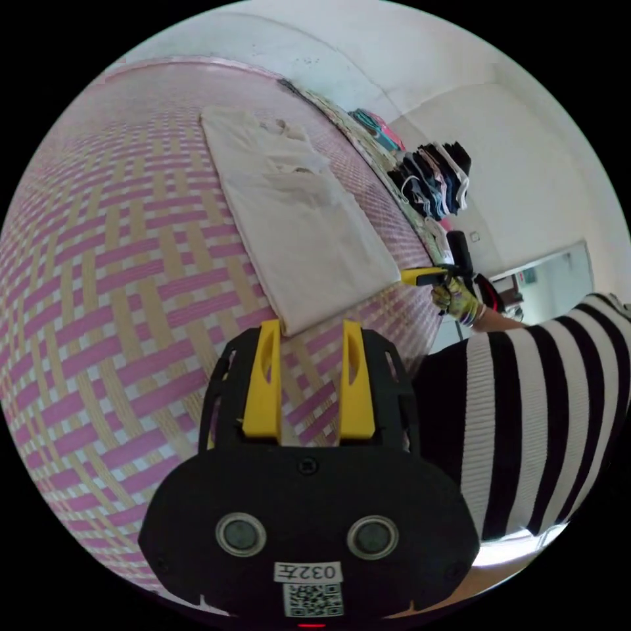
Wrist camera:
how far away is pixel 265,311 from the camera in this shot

0.172 meters

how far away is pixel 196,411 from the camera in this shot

0.111 meters

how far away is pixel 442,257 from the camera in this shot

0.848 meters

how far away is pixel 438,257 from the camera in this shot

0.830 meters

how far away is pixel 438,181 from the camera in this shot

0.720 meters

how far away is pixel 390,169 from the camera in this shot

0.877 meters

